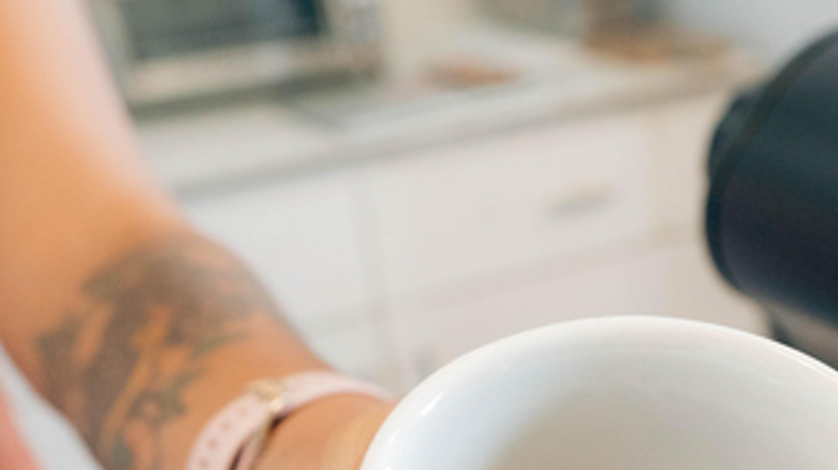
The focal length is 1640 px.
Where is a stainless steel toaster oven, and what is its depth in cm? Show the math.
Position in the image: (238, 17)
Endpoints: (100, 28), (377, 4)
Span in pixels = √((377 − 100)² + (28 − 4)²) = 278 px
Real span ≈ 42.0 cm
Distance = focal length × real span / span in pixels = 1640 × 42.0 / 278 = 247.8 cm
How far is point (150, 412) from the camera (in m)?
1.353
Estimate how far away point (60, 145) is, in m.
1.470
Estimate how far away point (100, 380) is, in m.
1.394
